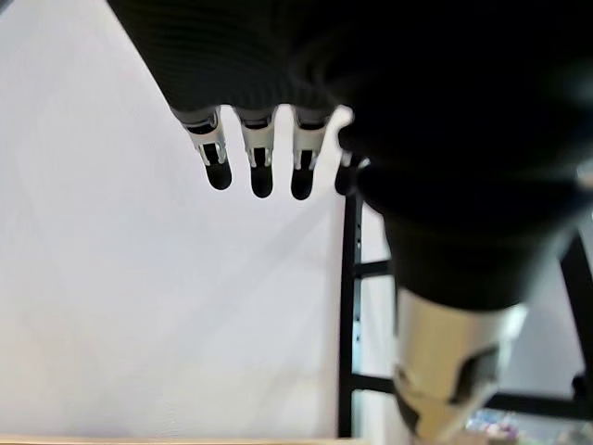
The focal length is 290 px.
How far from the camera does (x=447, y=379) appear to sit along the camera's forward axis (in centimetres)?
8.1

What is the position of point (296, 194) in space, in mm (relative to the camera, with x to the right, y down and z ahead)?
(-5, -31, 196)

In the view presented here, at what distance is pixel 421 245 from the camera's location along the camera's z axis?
0.061m

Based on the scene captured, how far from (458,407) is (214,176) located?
0.164 m

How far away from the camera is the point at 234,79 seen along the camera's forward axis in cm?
7.4

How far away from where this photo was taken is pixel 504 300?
0.196ft

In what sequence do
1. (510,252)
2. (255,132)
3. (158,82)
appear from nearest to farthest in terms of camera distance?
(510,252) < (158,82) < (255,132)

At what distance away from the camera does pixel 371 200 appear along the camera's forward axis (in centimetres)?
6.5

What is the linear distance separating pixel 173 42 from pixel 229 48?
1.3cm

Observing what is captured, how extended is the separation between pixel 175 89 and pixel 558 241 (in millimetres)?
98

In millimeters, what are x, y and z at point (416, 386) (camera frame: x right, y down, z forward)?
(34, 45, 89)

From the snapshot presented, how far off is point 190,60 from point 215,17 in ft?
0.055

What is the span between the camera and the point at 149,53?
0.229 feet

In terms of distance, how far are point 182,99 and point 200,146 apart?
6.6 cm

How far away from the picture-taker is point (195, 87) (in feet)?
0.259

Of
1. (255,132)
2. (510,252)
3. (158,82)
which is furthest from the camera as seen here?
(255,132)

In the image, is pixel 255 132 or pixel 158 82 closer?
pixel 158 82

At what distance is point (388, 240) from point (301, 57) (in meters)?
0.043

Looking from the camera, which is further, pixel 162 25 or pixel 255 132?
pixel 255 132

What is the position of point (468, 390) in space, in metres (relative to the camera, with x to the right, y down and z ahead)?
(0.045, 0.042, 0.081)

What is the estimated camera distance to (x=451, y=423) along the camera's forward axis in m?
0.096

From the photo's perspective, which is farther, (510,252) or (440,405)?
(440,405)

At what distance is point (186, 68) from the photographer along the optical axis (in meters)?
0.073
